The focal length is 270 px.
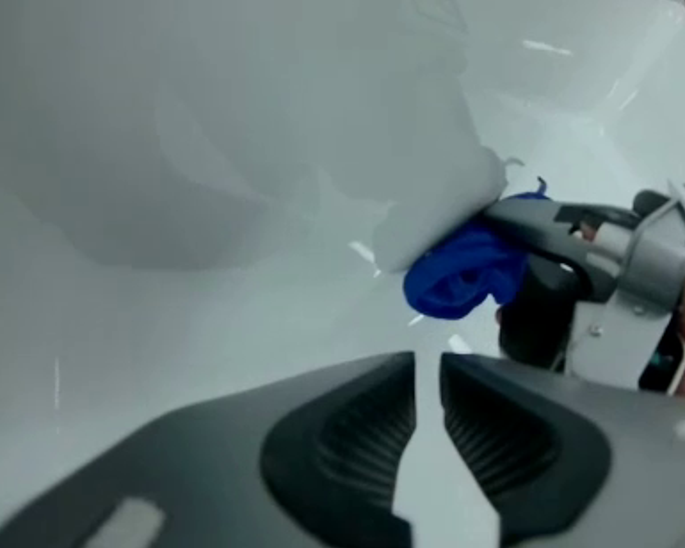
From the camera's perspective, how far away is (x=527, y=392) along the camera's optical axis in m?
0.064

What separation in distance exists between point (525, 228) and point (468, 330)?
0.169m

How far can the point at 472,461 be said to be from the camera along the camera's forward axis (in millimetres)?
90

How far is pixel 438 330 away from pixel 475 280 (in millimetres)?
127

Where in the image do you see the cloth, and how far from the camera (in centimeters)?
[463,271], 16.6 centimeters

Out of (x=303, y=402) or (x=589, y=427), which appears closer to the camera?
(x=589, y=427)

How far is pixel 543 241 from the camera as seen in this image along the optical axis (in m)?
0.129

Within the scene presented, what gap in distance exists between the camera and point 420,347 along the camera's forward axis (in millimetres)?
270

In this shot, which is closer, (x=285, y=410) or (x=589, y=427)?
(x=589, y=427)

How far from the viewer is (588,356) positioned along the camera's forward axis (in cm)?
8.4

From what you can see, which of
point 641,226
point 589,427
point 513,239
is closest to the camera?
point 589,427

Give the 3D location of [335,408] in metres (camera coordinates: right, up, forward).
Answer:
(-0.003, -0.036, 0.073)

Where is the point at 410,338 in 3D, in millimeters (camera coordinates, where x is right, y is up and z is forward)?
(66, -67, 270)

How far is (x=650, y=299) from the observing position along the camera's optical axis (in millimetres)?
71

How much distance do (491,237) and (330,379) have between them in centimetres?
13.9

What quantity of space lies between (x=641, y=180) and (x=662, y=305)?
0.727 m

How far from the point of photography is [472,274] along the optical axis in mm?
163

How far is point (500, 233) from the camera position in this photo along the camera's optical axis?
6.33 inches
